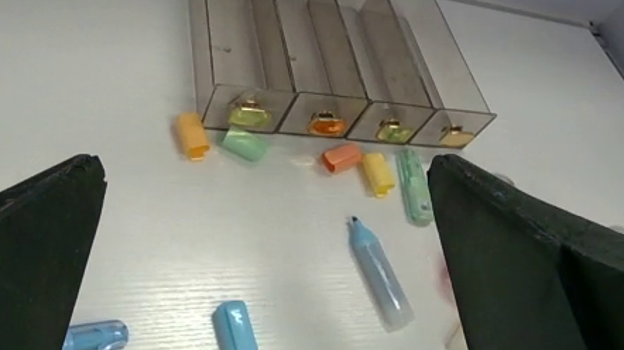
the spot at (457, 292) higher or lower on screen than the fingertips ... Lower.
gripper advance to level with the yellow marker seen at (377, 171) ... 21.6 cm.
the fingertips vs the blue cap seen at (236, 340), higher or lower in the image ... Higher.
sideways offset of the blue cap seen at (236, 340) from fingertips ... Left: 3.0 cm.
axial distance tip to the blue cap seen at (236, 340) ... 3.8 cm.
